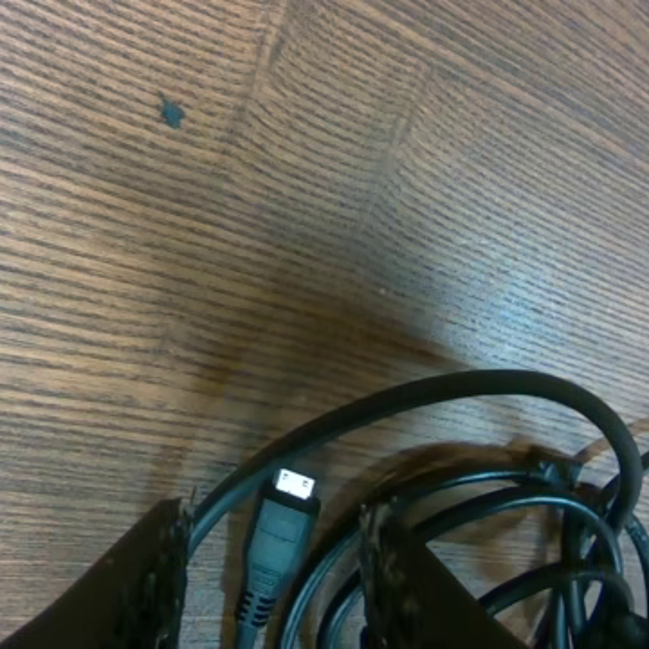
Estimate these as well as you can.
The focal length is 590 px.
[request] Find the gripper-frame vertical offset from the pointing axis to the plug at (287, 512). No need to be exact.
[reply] It's 0.03m down in the gripper's frame.
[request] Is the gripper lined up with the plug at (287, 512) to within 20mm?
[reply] No.
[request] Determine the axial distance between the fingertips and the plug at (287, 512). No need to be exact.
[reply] About 0.04m, forward only.
